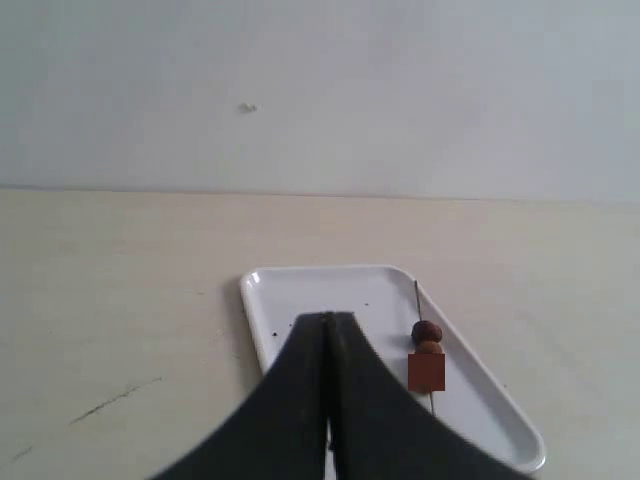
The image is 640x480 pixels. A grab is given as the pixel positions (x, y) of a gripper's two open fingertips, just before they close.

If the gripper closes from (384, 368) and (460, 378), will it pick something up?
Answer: Yes

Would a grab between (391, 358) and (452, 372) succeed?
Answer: Yes

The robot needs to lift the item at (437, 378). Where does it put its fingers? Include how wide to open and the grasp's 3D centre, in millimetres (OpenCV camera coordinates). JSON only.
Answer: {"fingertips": [[391, 367], [453, 378]], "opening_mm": 52, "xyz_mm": [88, 131, 417]}

